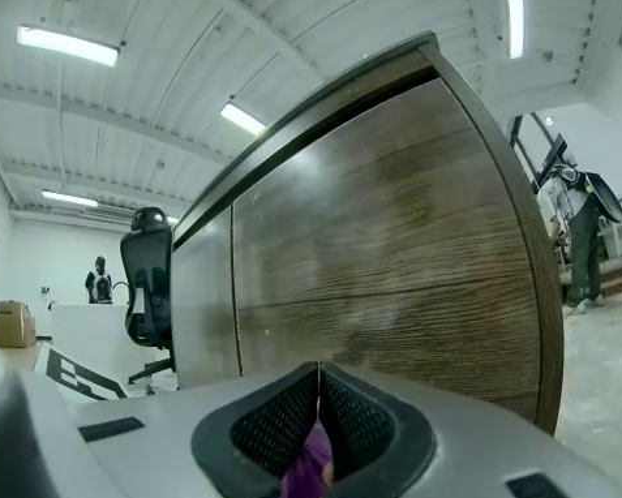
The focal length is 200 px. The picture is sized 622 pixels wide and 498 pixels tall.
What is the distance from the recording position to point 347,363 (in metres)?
0.174

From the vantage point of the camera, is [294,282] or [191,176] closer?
[294,282]

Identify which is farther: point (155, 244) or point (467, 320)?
point (155, 244)

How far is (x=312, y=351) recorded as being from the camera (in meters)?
0.202

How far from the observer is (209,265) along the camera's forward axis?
1.262 feet

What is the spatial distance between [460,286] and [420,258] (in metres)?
0.039

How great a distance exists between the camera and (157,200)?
3.456m

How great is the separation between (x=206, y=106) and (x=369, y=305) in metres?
2.987

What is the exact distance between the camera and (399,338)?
0.487ft

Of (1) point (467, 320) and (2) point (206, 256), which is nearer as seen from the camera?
(1) point (467, 320)

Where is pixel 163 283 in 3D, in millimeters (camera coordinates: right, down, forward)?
(-915, 198, 1054)

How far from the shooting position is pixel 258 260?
0.929 feet

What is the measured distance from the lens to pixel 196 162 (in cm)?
296.8

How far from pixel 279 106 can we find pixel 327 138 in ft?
8.874

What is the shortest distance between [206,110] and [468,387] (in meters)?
3.129

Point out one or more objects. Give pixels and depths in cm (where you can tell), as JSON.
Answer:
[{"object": "person", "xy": [580, 228]}, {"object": "door", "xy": [397, 261], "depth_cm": 16.2}]

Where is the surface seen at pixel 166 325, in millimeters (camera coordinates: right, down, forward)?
(-848, 427, 953)

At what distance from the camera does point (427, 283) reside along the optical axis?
0.143 meters
